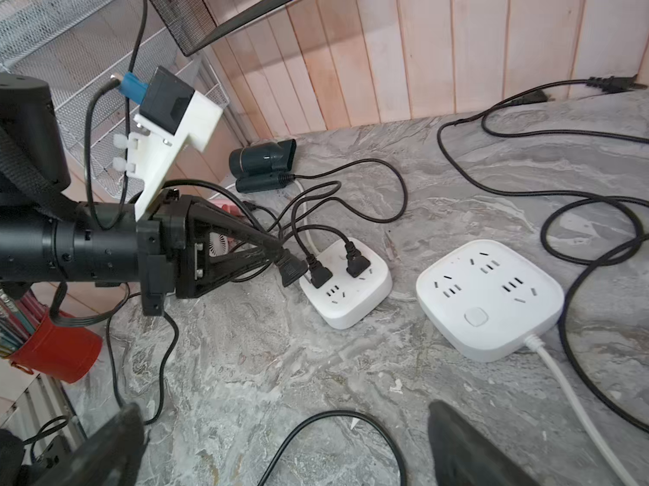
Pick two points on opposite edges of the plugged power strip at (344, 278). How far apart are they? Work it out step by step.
Physical size: about 10.1 cm
Endpoints: (322, 252), (371, 310)
Apparent size = sqrt((371 - 322)^2 + (310 - 252)^2) = 76 px
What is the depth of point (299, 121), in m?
0.75
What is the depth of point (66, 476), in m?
0.07
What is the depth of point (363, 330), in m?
0.34
